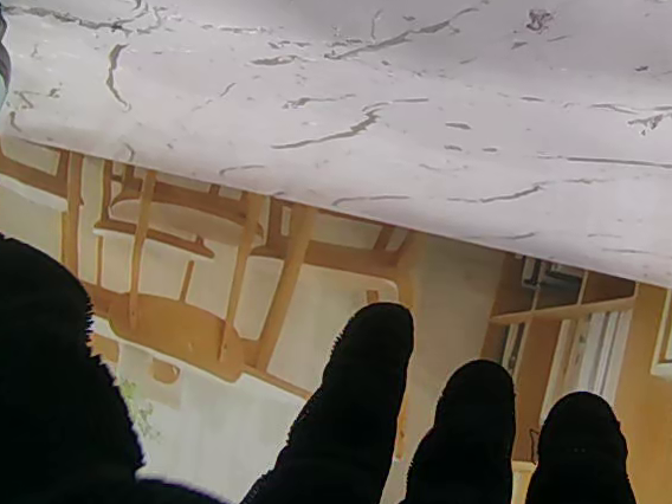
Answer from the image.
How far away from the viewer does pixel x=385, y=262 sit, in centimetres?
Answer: 56.2 cm.
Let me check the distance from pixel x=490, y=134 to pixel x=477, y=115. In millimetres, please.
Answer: 18 mm.
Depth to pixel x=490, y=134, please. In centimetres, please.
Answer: 21.7 cm.
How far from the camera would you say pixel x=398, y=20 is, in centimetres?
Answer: 15.4 cm.
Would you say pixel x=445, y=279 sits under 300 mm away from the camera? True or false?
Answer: False.
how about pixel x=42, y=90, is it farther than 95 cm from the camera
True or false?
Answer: False.
